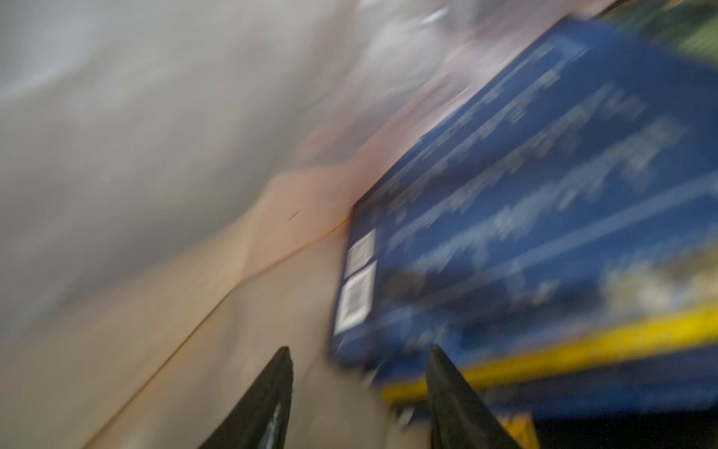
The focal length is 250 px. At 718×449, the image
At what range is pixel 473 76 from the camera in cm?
14.9

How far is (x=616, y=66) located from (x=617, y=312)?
0.09 meters

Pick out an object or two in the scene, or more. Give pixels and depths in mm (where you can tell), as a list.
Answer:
- blue cover (524, 194): 113 mm
- yellow-edged book (582, 348)

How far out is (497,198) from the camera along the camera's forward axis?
122mm

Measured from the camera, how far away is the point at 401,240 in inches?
6.45

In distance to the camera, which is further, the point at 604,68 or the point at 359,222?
the point at 359,222

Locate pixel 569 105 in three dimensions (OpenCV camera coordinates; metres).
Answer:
(0.095, -0.047, 0.111)

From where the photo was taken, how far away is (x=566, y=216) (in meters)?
0.10

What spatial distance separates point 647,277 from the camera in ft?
0.25

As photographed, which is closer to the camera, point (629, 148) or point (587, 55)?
point (629, 148)

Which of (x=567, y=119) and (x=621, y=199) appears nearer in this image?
(x=621, y=199)

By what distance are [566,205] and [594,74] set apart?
0.190ft

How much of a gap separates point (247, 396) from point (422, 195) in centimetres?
13.4

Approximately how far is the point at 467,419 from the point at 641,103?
0.12 meters

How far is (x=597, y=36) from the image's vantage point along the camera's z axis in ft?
0.38

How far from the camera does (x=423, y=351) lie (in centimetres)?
12.8

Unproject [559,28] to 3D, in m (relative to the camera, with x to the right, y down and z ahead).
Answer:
(0.107, -0.093, 0.130)

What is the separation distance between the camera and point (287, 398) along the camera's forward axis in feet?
0.29
